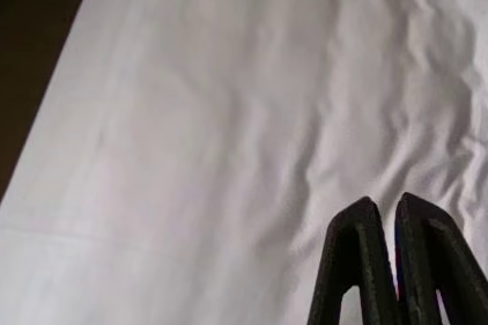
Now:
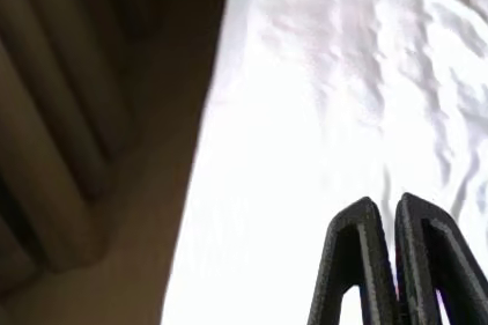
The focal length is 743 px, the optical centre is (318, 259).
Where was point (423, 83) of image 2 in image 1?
[394, 0]
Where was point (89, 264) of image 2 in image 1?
out of view
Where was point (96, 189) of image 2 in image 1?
out of view
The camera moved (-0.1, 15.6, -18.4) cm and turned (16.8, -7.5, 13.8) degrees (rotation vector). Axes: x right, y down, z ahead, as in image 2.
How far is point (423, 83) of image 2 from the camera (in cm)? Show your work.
In image 1: (394, 0)
Lens distortion: small
Corrected for the turn = (394, 0) rotated by (-16.8, 7.5, -13.8) degrees = (450, 202)
Shift in y = 202 - 83 = 119 px
Pixels from centre = 202 - 259 = -57 px
Depth = (focal length * move down - pixels from centre * move ahead) / shift = (743 * 15.6 - (-57) * (-18.4)) / 119 = (11590.8 - 1048.8) / 119 = 10542 / 119 = 88.6 cm
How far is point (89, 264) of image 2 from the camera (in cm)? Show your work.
In image 1: out of view, so can't triangulate
Estimated depth ≈ 164.2 cm
